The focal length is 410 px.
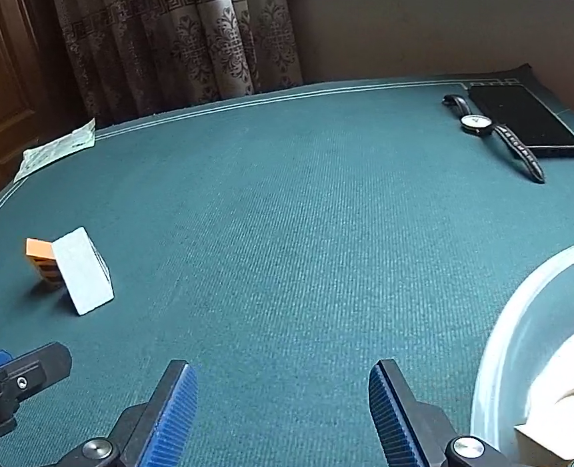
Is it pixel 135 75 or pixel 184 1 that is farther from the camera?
pixel 135 75

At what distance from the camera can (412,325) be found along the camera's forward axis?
0.677ft

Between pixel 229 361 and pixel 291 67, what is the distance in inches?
26.69

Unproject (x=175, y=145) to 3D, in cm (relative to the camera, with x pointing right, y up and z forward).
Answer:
(-13.3, 10.7, 47.2)

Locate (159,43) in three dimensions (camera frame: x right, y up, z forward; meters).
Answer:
(-0.280, 0.424, 0.809)

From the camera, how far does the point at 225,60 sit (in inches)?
28.01

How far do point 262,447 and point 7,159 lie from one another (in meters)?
1.168

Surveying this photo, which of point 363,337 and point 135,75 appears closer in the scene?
point 363,337

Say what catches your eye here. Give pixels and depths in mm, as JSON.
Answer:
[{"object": "watch", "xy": [477, 123], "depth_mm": 358}, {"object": "phone", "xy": [527, 120], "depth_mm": 347}]

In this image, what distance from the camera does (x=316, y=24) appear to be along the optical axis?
697 millimetres

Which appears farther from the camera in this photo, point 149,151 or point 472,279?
point 149,151

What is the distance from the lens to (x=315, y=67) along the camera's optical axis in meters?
0.758

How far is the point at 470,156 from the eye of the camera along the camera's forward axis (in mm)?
327

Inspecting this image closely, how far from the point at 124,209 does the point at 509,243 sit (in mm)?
332

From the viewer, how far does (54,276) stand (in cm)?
29.1

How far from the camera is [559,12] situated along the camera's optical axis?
381 millimetres

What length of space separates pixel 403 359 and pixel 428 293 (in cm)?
4.7

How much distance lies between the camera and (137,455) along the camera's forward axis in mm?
73
